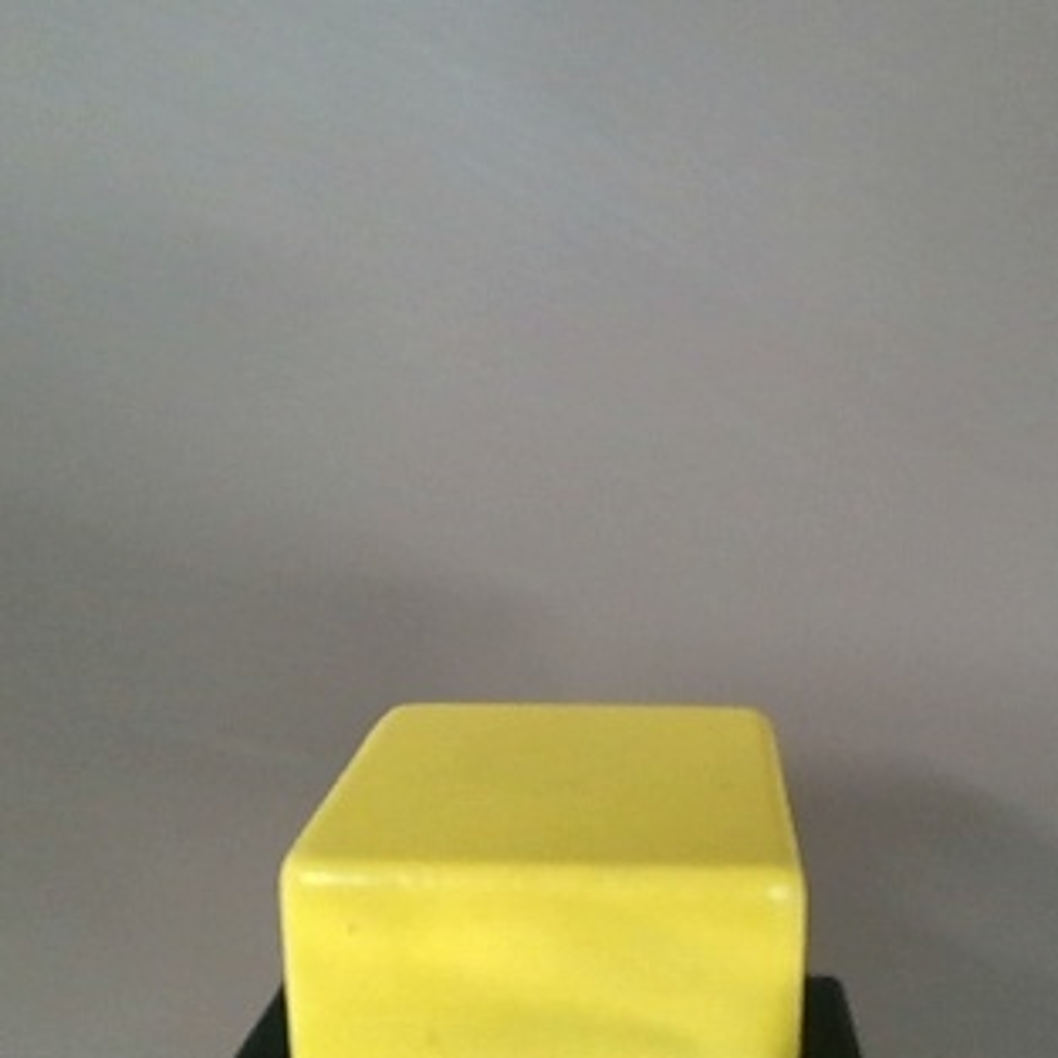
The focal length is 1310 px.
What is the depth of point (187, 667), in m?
0.260
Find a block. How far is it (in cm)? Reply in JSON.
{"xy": [549, 1012], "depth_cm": 12.0}
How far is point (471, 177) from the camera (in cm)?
24.1
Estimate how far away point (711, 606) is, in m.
0.244
